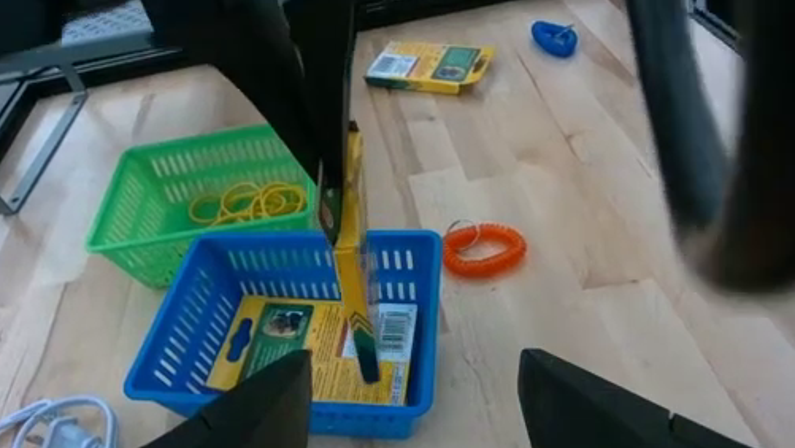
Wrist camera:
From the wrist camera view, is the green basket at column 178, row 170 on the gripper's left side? Yes.
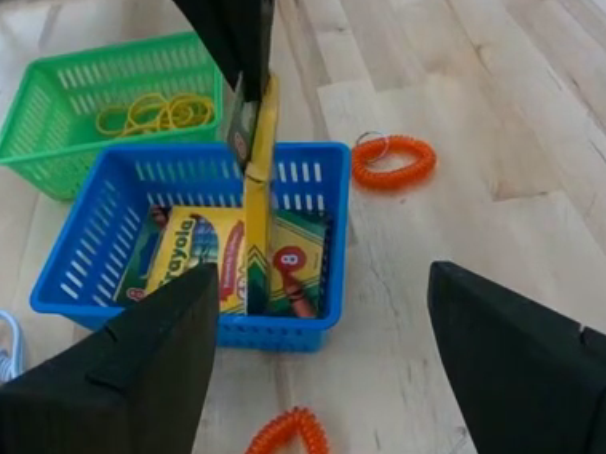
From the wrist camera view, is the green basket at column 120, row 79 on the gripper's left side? Yes.
